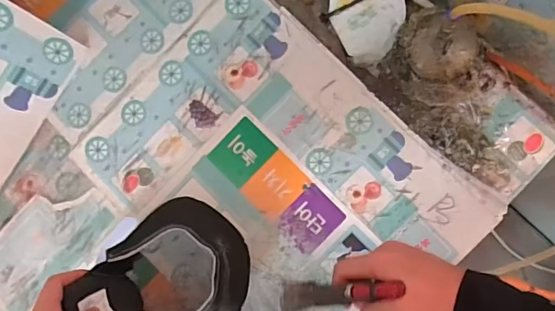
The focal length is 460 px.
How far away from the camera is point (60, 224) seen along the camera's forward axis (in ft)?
2.503

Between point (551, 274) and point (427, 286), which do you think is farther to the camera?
point (551, 274)

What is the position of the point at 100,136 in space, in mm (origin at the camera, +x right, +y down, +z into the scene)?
(-272, -27, 770)

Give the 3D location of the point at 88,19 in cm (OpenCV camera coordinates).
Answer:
(-29.5, -21.4, 80.1)

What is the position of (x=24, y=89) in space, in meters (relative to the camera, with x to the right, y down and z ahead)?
(-0.378, -0.097, 0.770)

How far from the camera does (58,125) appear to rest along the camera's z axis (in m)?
0.796

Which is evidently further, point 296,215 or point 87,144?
point 87,144

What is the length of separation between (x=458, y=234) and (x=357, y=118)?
0.225m

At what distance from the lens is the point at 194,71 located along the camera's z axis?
74.0 cm

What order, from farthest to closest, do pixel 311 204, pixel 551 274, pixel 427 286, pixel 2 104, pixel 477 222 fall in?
pixel 551 274 → pixel 2 104 → pixel 311 204 → pixel 477 222 → pixel 427 286

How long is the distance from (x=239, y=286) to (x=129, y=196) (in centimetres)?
24.5

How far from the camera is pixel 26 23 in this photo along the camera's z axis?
2.435 ft

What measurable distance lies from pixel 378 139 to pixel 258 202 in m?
0.201

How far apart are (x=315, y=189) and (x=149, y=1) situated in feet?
1.324

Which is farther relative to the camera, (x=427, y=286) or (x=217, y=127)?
(x=217, y=127)

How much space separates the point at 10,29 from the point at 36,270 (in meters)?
0.360

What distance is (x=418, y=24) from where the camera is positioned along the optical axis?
1.796 ft

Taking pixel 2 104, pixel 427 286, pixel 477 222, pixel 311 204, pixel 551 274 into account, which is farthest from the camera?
pixel 551 274

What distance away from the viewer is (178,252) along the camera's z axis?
71.0cm

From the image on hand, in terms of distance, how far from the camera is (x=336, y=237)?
0.659 meters

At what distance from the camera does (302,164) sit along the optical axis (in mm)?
683

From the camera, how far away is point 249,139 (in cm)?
70.6

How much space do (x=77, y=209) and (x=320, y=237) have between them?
386 millimetres
